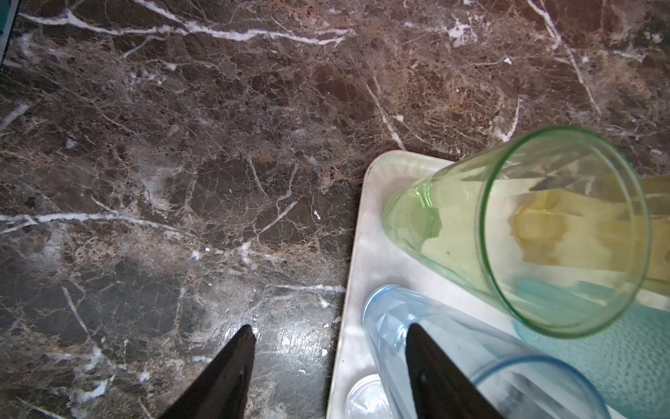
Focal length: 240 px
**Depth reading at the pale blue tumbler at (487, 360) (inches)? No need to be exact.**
4

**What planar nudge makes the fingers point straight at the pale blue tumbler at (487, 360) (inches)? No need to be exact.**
right by 3, then down by 0

